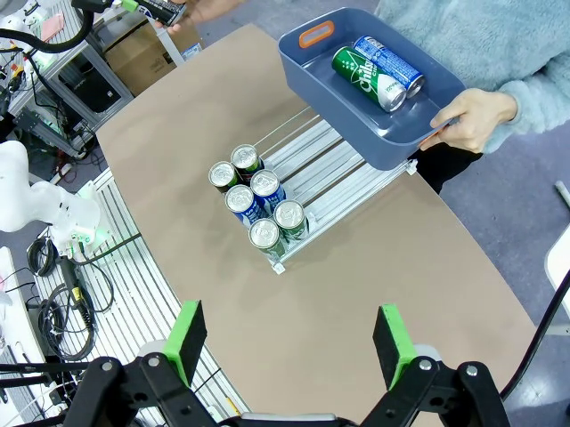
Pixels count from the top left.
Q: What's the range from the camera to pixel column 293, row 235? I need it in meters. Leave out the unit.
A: 0.594
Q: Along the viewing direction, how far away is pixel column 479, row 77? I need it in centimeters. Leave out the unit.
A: 44.9
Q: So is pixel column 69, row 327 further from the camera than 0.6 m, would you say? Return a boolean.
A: true
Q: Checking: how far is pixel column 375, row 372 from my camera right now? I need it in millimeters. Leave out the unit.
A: 579
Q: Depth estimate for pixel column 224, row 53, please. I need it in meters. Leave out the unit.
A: 0.851
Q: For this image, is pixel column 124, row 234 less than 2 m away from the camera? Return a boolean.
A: true
